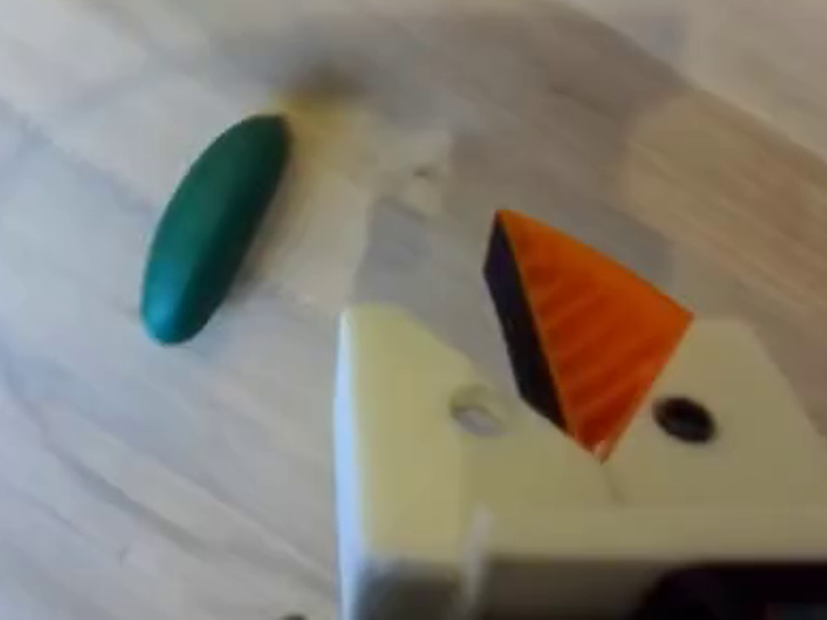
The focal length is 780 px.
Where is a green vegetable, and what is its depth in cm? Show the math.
Location: (221, 199)
Edges: (155, 337), (260, 116)
Size in the image = √((260 − 155)² + (337 − 116)²) = 245 px
Real size ≈ 9.1 cm
Depth = focal length × real size ÷ size in the image = 780 × 9.1 ÷ 245 = 29.0 cm
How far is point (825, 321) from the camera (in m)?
0.28
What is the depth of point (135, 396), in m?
0.32
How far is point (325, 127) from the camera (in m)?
0.31
